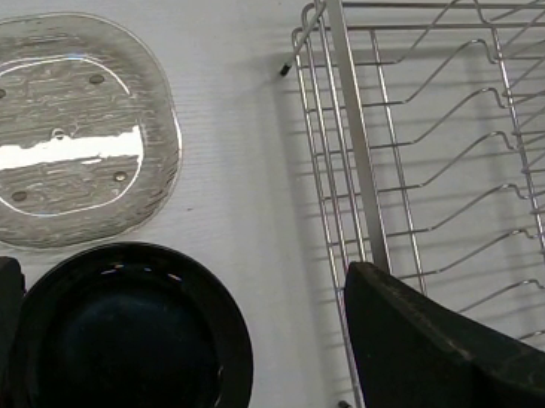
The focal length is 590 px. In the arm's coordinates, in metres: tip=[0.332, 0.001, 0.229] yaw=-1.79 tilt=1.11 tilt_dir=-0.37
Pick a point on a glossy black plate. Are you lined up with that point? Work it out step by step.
Glossy black plate: pixel (125, 370)
Where the gripper would land, going straight down: (91, 306)
Gap right in the picture: about 0.022 m
Gap up in the picture: about -0.037 m
Picture right, in the arm's axes = (cos(yaw), sin(yaw)) = (cos(-1.79), sin(-1.79)) = (-0.217, -0.976)
Picture up, in the arm's axes = (-sin(yaw), cos(yaw)) = (0.976, -0.217)
Move = gap right * picture right + gap up * picture up = 0.022 * (-0.217, -0.976) + (-0.037) * (0.976, -0.217) = (-0.041, -0.013) m
Target = tip + move = (0.332, 0.001) + (-0.041, -0.013) = (0.291, -0.012) m
Length of the move = sqrt((-0.041)^2 + (-0.013)^2) = 0.043 m
Lined up (within 0.02 m)? 0.043 >= 0.02, so no
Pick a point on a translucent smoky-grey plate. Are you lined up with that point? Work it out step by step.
Translucent smoky-grey plate: pixel (52, 128)
Where the gripper would land, going straight down: (91, 306)
Gap right in the picture: about -0.028 m
Gap up in the picture: about 0.109 m
Picture right, in the arm's axes = (cos(yaw), sin(yaw)) = (cos(-1.79), sin(-1.79)) = (-0.217, -0.976)
Picture up, in the arm's axes = (-sin(yaw), cos(yaw)) = (0.976, -0.217)
Move = gap right * picture right + gap up * picture up = -0.028 * (-0.217, -0.976) + 0.109 * (0.976, -0.217) = (0.112, 0.004) m
Target = tip + move = (0.332, 0.001) + (0.112, 0.004) = (0.444, 0.005) m
Length of the move = sqrt(0.112^2 + 0.004^2) = 0.112 m
Lined up (within 0.02 m)? 0.112 >= 0.02, so no
